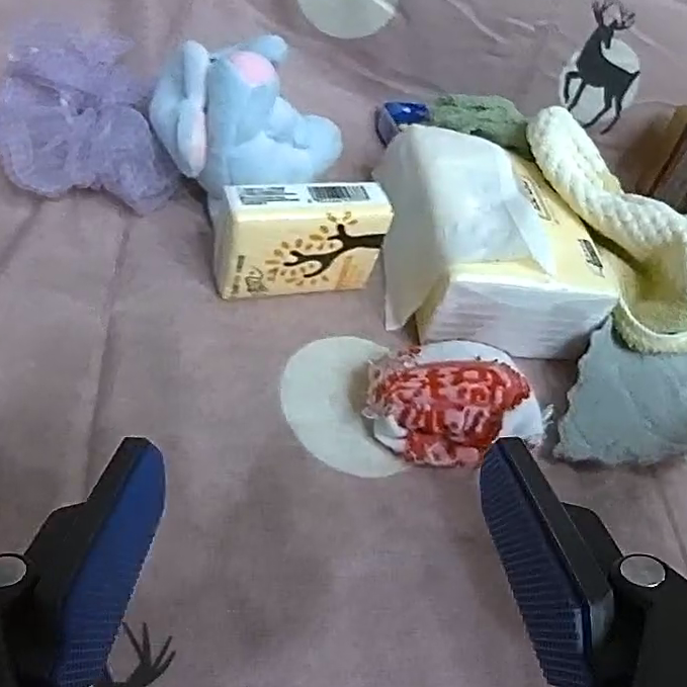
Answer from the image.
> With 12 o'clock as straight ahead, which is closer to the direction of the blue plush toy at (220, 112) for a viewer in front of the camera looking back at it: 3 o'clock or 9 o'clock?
3 o'clock
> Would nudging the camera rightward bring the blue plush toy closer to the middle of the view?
No
